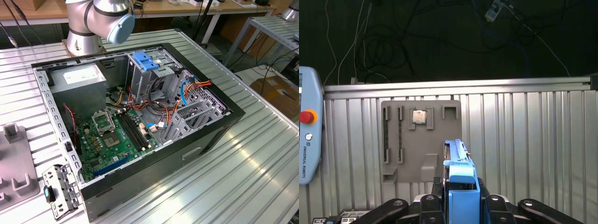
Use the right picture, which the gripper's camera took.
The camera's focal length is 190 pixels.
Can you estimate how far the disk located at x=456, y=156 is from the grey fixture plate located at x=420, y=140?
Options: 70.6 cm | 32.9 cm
32.9 cm
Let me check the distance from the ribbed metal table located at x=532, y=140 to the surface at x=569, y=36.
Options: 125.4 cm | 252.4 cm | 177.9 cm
125.4 cm
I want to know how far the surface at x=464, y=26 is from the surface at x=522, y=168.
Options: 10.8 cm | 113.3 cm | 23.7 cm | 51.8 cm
113.3 cm
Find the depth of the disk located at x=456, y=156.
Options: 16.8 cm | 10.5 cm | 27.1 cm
16.8 cm
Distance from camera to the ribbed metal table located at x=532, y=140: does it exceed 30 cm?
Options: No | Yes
Yes
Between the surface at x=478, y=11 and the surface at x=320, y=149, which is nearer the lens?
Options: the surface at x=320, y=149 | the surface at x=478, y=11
the surface at x=320, y=149
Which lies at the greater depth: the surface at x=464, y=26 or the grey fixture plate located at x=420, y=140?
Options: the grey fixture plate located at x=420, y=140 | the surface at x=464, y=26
the surface at x=464, y=26
